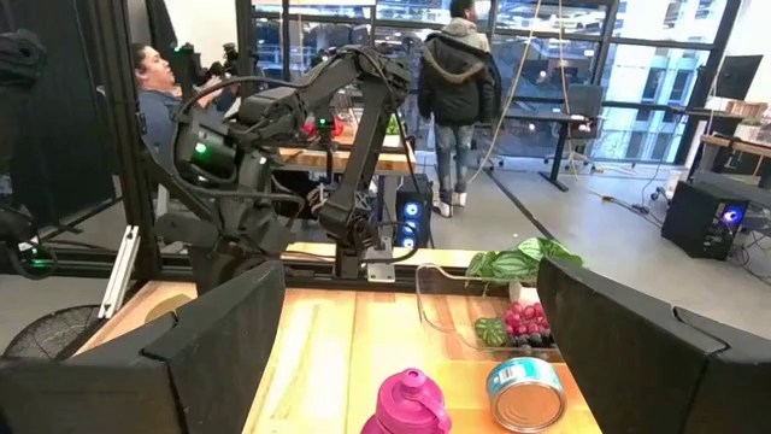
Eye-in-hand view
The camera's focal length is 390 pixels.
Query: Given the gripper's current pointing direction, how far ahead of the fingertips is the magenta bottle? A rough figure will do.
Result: around 95 mm
